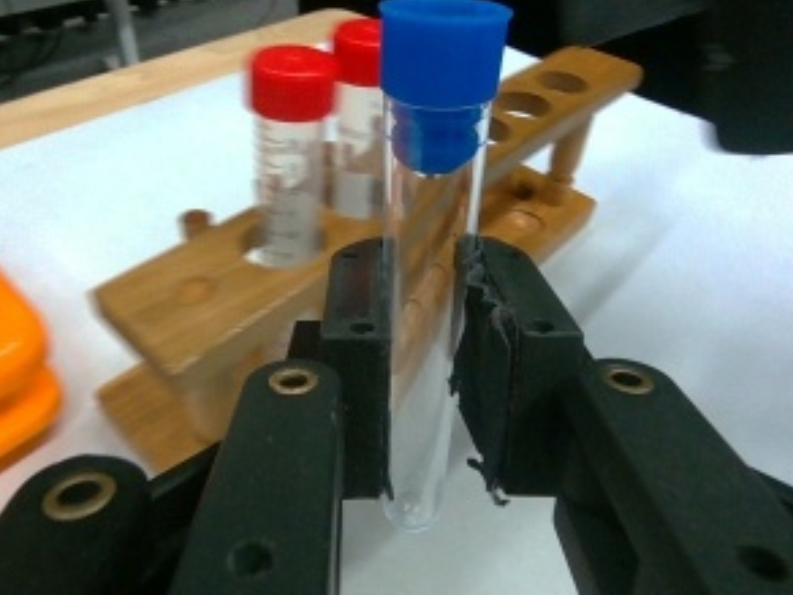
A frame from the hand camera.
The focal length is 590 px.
In a photo editor, should I drag the red cap at (291, 69) right or left to bring it horizontally closer to the blue-capped tube?
(1) left (2) right

(2) right

With the photo rotated by two full turns, is the blue-capped tube to the right or left of the red cap at (291, 69)?
(1) right (2) left

(1) right

If a second camera were placed far out along the first camera's view direction, facing back at it, which object would it see as more distant, the blue-capped tube or the red cap at (291, 69)?
(1) the blue-capped tube (2) the red cap

(1) the blue-capped tube

First claim: the blue-capped tube is closer to the camera than the red cap at (291, 69). Second claim: the red cap at (291, 69) is closer to the camera than the blue-capped tube. Which should be accepted, the second claim or the first claim?
(1) the first claim (2) the second claim

(1) the first claim

